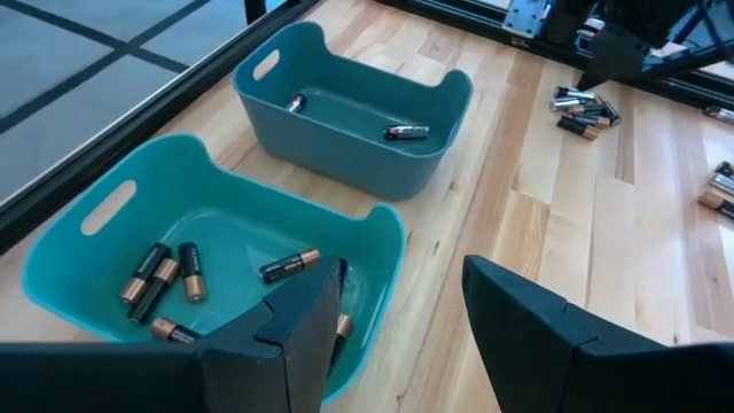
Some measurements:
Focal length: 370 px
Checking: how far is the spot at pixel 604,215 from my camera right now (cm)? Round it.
39 centimetres
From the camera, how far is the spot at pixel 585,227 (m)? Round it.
0.37 metres
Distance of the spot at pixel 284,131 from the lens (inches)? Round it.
13 inches
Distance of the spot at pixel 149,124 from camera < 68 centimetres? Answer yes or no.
yes
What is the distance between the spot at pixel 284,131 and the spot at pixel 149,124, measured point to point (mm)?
152 millimetres
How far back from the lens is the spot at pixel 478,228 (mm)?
357 millimetres
